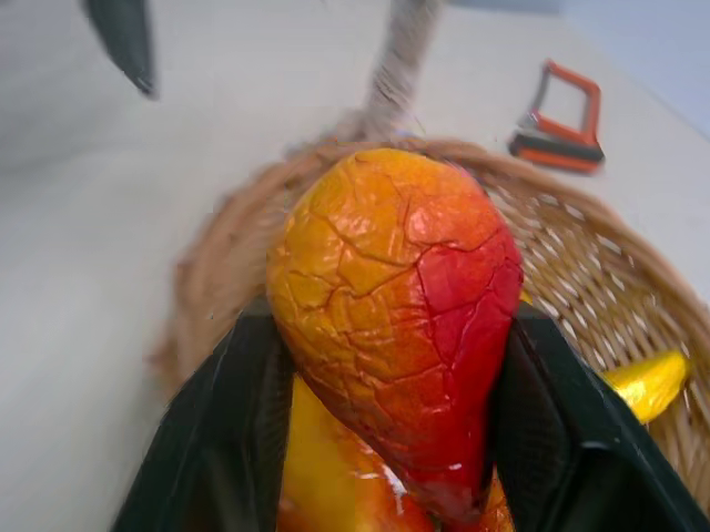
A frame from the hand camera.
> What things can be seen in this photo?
Wrinkled orange-and-red fake fruit, dark gripper fingers, a wicker basket with a handle, other yellow and red pieces, an orange-and-black tool like a peeler, and a dark pointed object
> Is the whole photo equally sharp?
No, the middle of the photo is fairly sharp, but much of the rest is soft or blurry.
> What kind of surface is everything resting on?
A plain, pale whitish surface
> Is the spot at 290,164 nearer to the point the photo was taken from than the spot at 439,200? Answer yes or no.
No
